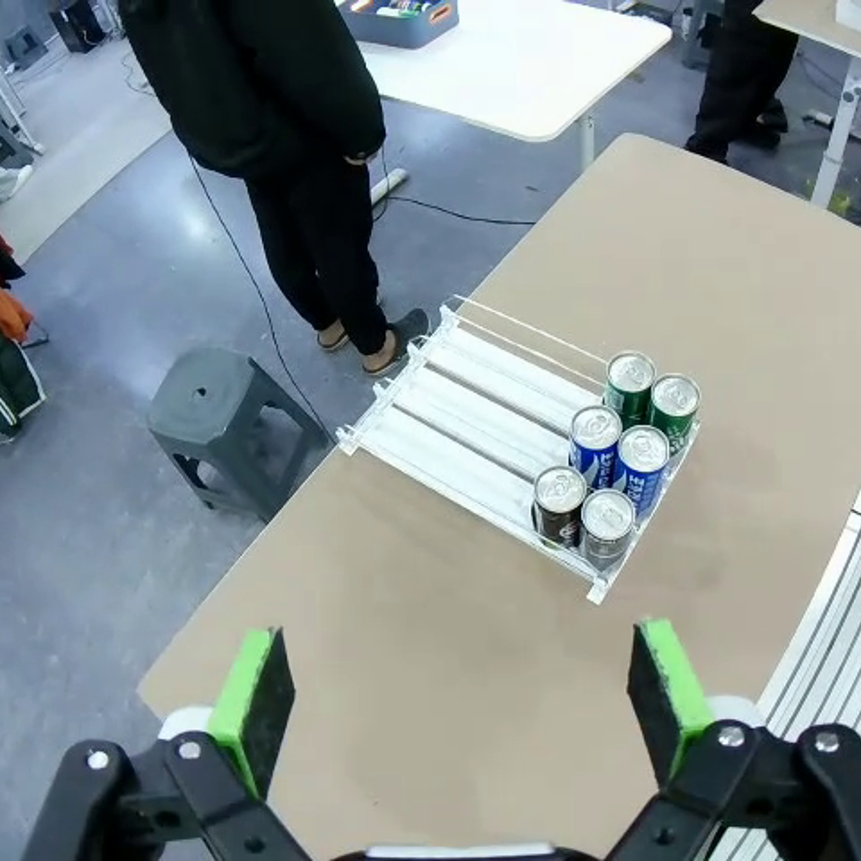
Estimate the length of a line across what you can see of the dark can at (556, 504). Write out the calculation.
True size ≈ 4.6 cm
Edge pixels: (533, 503), (580, 507)
Size in pixels = √((580 - 533)² + (507 - 503)²) = 47 px
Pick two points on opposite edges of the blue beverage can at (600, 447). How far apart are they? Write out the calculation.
True size ≈ 4.5 cm
Edge pixels: (572, 446), (616, 448)
Size in pixels = √((616 - 572)² + (448 - 446)²) = 44 px
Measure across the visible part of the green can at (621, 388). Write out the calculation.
True size ≈ 4.5 cm
Edge pixels: (606, 386), (649, 392)
Size in pixels = √((649 - 606)² + (392 - 386)²) = 43 px
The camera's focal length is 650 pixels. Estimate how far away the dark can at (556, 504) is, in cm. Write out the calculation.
Depth = focal length × true size / size in pixels = 650 × 4.6 / 47 = 63.6 cm
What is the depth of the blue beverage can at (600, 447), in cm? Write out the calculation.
Depth = focal length × true size / size in pixels = 650 × 4.5 / 44 = 66.5 cm
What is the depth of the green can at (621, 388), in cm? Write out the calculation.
Depth = focal length × true size / size in pixels = 650 × 4.5 / 43 = 68.0 cm
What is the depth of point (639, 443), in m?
0.614
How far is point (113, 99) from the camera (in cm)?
338.1
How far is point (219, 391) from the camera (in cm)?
148.6
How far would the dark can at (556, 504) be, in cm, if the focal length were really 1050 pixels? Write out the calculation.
Depth = focal length × true size / size in pixels = 1050 × 4.6 / 47 = 102.8 cm
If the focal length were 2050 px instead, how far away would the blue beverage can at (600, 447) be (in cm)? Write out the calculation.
Depth = focal length × true size / size in pixels = 2050 × 4.5 / 44 = 209.7 cm
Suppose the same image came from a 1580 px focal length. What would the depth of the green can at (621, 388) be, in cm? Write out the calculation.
Depth = focal length × true size / size in pixels = 1580 × 4.5 / 43 = 165.3 cm
